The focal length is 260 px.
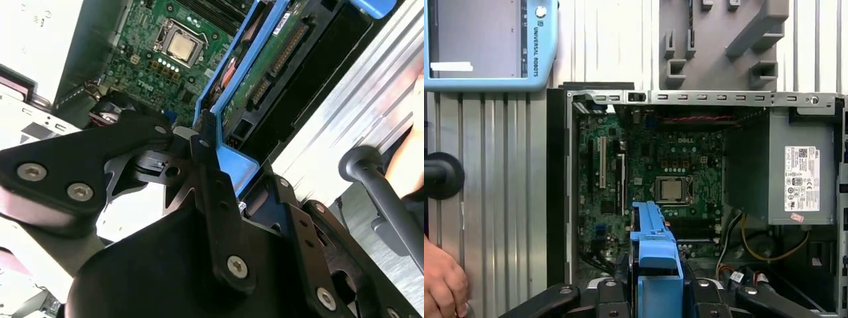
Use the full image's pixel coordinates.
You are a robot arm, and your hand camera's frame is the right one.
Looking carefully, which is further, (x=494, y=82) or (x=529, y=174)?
(x=529, y=174)

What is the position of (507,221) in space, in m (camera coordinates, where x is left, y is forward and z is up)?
(0.228, 0.465, -0.105)

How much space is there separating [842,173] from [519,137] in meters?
0.48

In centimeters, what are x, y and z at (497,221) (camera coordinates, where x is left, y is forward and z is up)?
(24.5, 46.5, -10.5)

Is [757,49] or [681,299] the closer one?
[681,299]

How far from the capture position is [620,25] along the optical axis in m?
0.46

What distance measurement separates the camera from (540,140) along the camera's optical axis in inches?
18.22

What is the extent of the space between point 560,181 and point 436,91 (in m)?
0.32

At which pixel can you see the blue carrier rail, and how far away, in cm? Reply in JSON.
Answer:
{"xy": [656, 265], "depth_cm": 13.0}

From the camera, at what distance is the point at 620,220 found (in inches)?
17.55

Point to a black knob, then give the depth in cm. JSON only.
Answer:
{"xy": [440, 175], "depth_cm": 43.9}

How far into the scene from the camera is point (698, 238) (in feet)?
1.46

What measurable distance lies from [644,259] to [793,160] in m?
0.26

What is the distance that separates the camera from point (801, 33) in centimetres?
46.5

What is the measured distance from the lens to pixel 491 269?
466 mm

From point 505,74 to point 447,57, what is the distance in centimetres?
10.3

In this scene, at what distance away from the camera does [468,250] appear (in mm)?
465

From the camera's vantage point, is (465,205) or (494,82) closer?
(494,82)

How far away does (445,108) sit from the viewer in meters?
0.46
